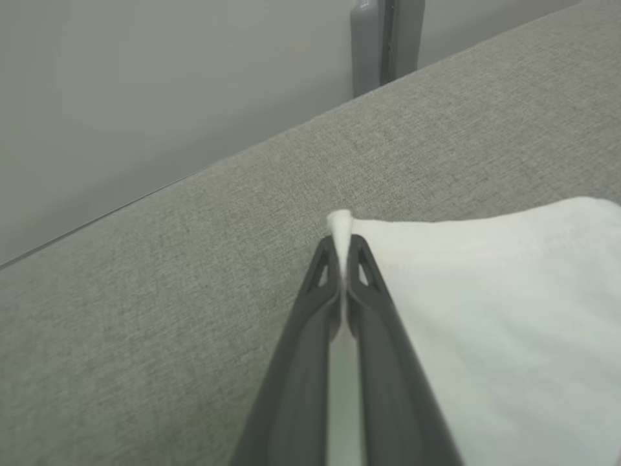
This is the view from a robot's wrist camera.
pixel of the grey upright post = (389, 39)
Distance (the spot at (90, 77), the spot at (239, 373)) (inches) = 14.3
